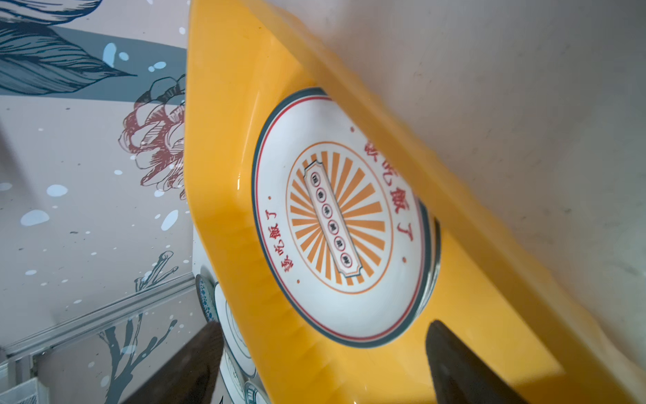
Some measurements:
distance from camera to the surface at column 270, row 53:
21.2 centimetres.
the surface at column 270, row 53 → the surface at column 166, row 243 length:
57.5 centimetres.
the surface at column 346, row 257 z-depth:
18.1 centimetres.
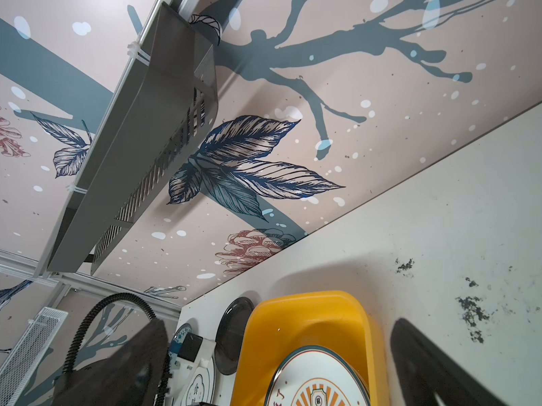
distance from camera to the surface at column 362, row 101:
34.0 centimetres.
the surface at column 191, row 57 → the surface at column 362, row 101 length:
24.8 centimetres.
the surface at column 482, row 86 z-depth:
31.2 centimetres.
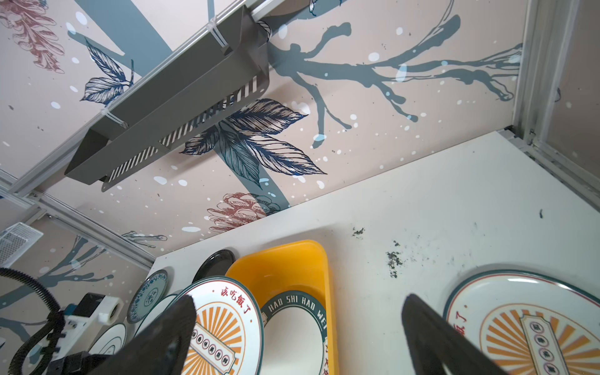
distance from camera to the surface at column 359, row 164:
54.6 centimetres.
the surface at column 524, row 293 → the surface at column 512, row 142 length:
30.0 centimetres.
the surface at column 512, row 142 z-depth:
43.2 centimetres.
